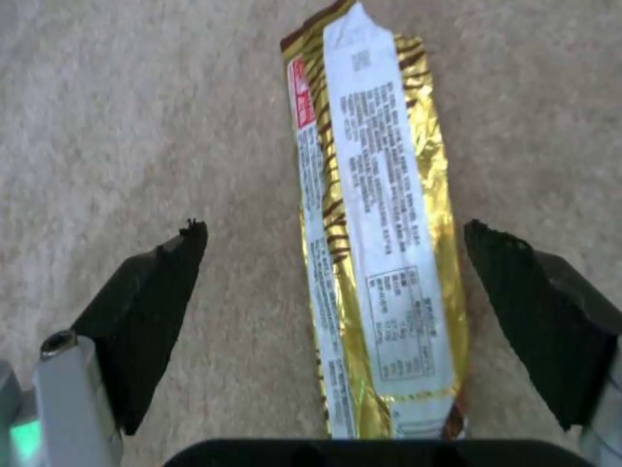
Looking through the camera, point column 163, row 98 is about 203 millimetres away.
The real-world distance between point column 540, row 237 and point column 163, row 98 is approximately 217 millimetres.
Subtracting the depth of point column 324, row 392 from that of point column 45, row 293 gives 64 millimetres.
